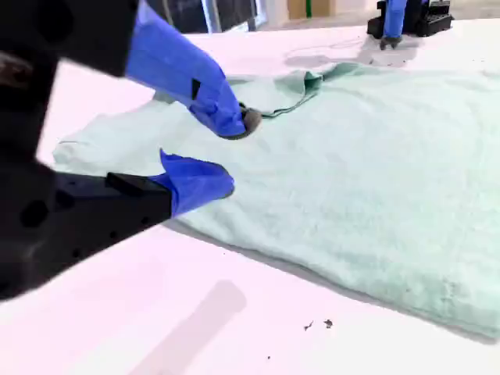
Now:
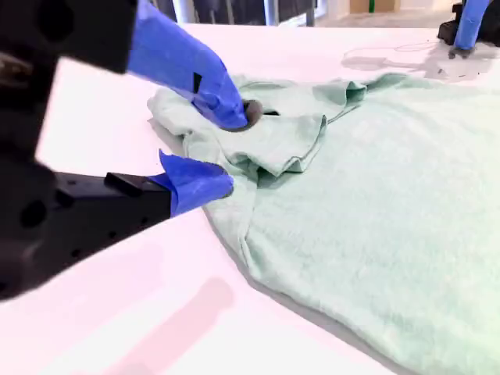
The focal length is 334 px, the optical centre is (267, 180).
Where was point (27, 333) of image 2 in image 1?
[2, 349]
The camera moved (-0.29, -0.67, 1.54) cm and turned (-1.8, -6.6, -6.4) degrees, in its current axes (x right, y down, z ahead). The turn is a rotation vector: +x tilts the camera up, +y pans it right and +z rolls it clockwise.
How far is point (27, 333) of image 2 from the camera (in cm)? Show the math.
Same point in image 1: (2, 349)
Lens distortion: too large to triangulate
Estimated depth ≈ 12.2 cm
